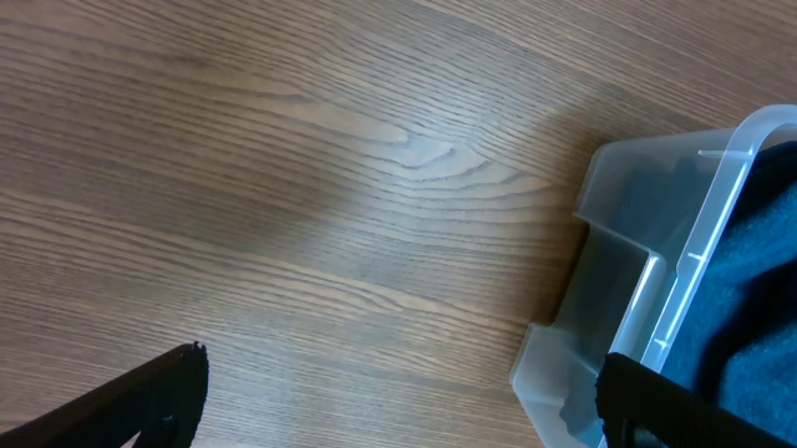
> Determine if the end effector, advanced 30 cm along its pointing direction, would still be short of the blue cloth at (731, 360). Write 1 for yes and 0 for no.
0
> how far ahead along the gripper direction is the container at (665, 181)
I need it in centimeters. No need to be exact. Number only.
17
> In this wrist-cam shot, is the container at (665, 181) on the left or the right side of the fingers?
right
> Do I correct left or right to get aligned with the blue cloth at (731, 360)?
right
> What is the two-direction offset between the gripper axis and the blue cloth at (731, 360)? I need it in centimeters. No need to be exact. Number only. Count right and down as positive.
20, 10
